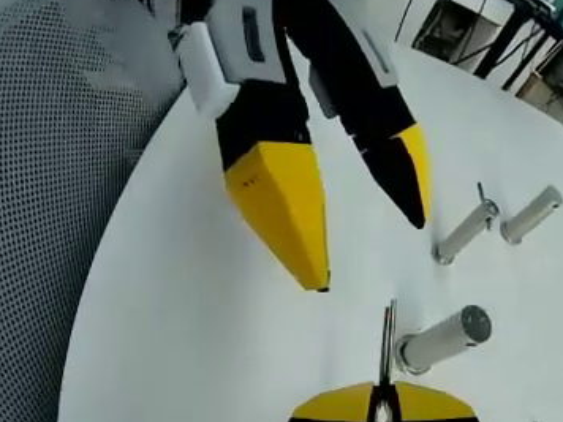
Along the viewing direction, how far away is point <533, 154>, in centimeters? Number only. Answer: 34.8
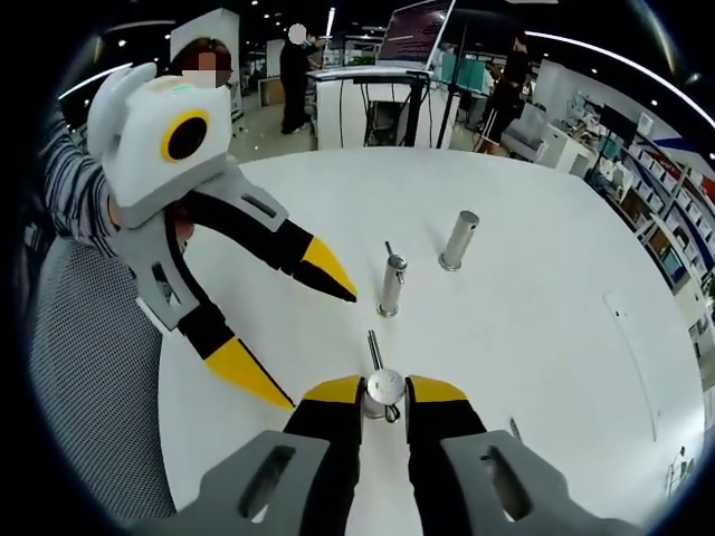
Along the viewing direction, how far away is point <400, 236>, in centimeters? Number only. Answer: 26.6
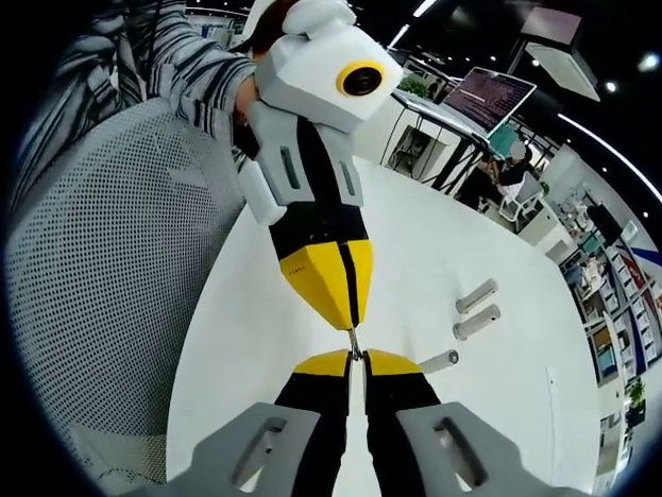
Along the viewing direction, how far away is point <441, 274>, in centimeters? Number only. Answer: 30.1
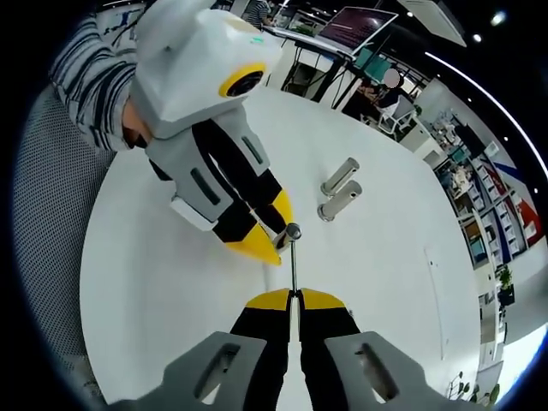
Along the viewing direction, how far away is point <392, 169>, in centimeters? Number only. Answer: 42.5
